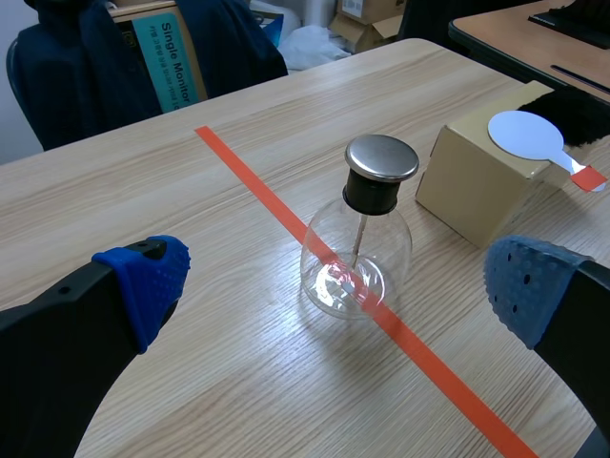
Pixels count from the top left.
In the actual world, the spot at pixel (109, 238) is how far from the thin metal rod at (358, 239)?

26.7 cm

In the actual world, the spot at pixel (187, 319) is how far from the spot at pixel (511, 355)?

28.6 cm

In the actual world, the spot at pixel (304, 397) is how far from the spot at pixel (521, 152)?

28.6 cm

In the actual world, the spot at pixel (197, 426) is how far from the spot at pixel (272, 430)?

5.5 cm

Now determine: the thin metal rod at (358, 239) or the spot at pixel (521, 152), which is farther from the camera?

the spot at pixel (521, 152)

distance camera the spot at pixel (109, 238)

38.7 cm

